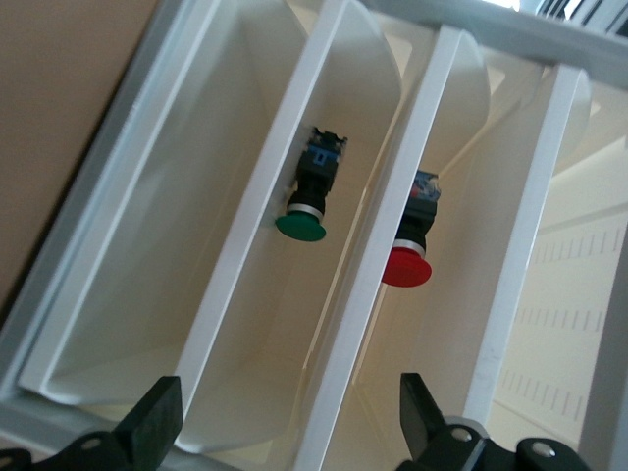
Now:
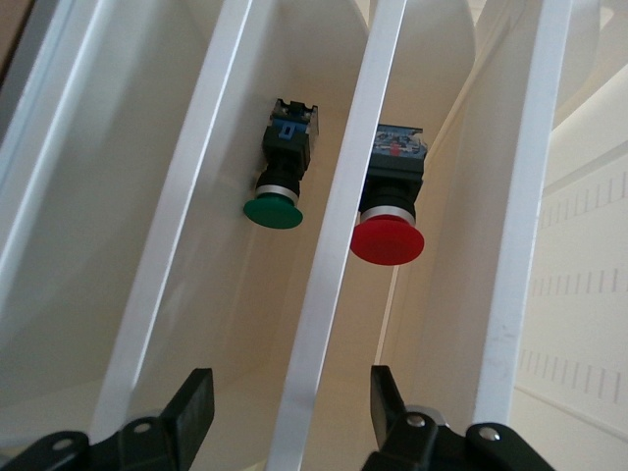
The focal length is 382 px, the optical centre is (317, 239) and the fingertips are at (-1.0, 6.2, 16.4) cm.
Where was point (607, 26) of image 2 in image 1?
[595, 115]
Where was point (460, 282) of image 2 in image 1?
[457, 308]
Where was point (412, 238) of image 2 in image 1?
[422, 269]
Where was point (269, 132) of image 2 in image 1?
[304, 157]
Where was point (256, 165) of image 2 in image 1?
[288, 182]
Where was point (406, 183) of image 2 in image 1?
[421, 221]
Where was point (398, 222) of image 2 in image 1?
[412, 254]
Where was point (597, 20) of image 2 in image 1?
[588, 110]
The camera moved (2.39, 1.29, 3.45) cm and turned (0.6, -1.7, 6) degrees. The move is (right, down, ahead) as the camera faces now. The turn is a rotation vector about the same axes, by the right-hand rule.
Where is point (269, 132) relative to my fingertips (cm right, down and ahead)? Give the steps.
Match in image 1: (304, 157)
Lens distortion: small
Without the rotation = (304, 157) rotated by (-0.6, 1.7, -6) degrees = (307, 162)
Shift in x = 307 - 269 = 38 px
Pixels from centre = 307 - 317 = -10 px
Depth = (focal length * move right - pixels from centre * move ahead) / shift = (382 * 2.39 - (-10) * 3.45) / 38 = (912.98 - (-34.5)) / 38 = 947.48 / 38 = 24.9 cm
Right of the camera = (x - centre x) * depth / focal length = (269 - 317) * 24.9 / 382 = -3.1 cm
Down from the camera = (y - centre y) * depth / focal length = (132 - 239) * 24.9 / 382 = -7.0 cm
Offset = (right, down, depth) - fingertips = (-3.1, -7.0, 24.9) - (-1.0, 6.2, 16.4) = (-2.1, -13.2, 8.5) cm
If I closed now, would that point be between the fingertips? no
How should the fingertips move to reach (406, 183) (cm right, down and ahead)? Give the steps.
Match in image 1: (421, 221)
Lens distortion: small
Without the rotation = (421, 221) rotated by (-0.6, 1.7, -6) degrees = (431, 213)
Shift in y = 213 - 183 = 30 px
Pixels from centre = 213 - 239 = -26 px
Depth = (focal length * move down - pixels from centre * move ahead) / shift = (382 * 1.29 - (-26) * 3.45) / 30 = (492.78 - (-89.7)) / 30 = 582.48 / 30 = 19.4 cm
Right of the camera = (x - centre x) * depth / focal length = (406 - 317) * 19.4 / 382 = 4.5 cm
Down from the camera = (y - centre y) * depth / focal length = (183 - 239) * 19.4 / 382 = -2.8 cm
Offset = (right, down, depth) - fingertips = (4.5, -2.8, 19.4) - (-1.0, 6.2, 16.4) = (5.5, -9.0, 3.0) cm
If I closed now, would that point be between the fingertips? no
